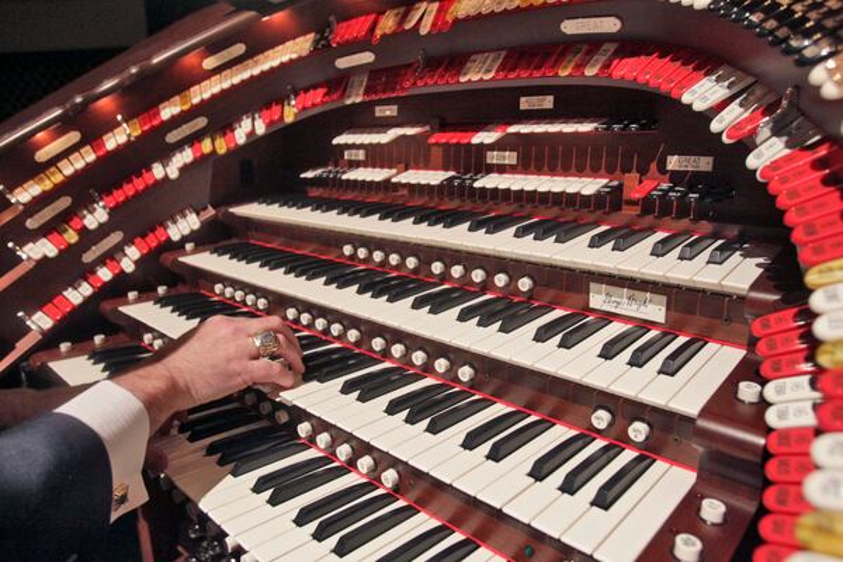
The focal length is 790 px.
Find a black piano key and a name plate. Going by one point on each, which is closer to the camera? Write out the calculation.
Black piano key: pixel (373, 530), depth ≈ 62.7 cm
Name plate: pixel (628, 302), depth ≈ 70.3 cm
Depths: 62.7 < 70.3
Closer: black piano key
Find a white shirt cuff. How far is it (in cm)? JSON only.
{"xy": [117, 439], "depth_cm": 54.7}
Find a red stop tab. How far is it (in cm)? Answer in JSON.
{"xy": [781, 321], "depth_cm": 54.8}
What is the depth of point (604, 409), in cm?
63.2
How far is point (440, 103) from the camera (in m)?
0.99
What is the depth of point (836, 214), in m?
0.50
